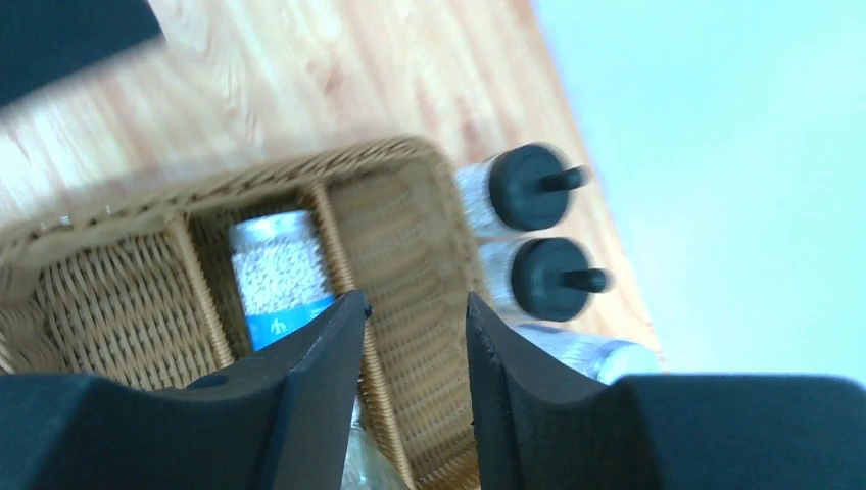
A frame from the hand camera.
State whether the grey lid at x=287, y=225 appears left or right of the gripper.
Left.
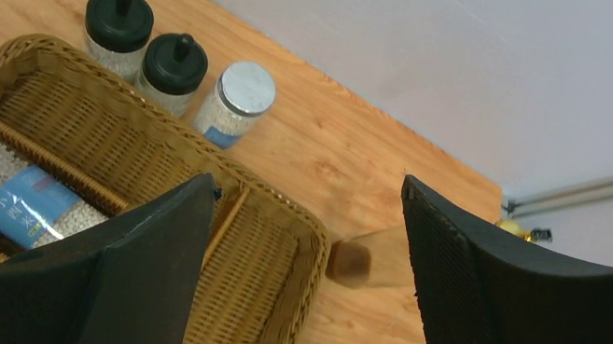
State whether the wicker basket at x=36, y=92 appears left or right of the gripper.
Left.
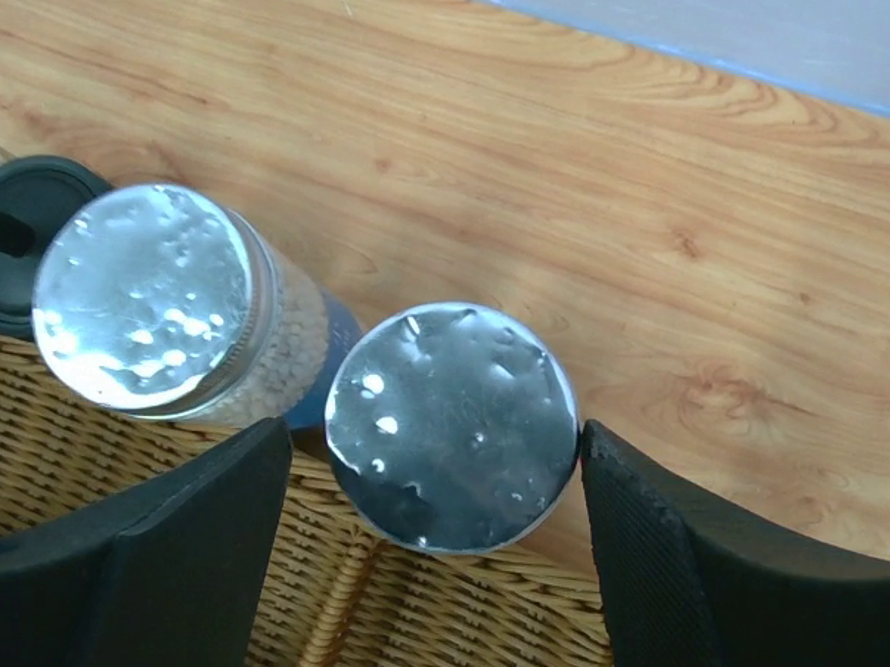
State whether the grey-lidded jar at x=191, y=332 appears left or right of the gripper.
Left.
